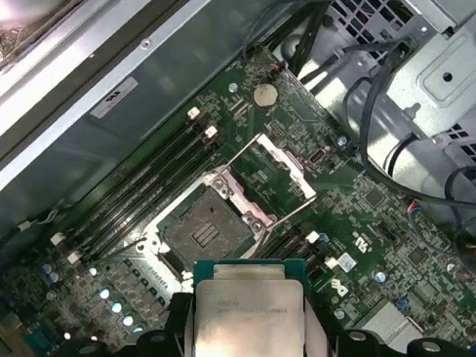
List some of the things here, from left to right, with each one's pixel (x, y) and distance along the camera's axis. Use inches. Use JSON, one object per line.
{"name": "black cable", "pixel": [273, 40], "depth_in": 13.5}
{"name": "black cable", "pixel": [326, 66], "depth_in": 13.4}
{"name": "black cable", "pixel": [345, 121], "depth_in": 13.1}
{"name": "black cable", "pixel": [412, 138], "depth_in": 12.8}

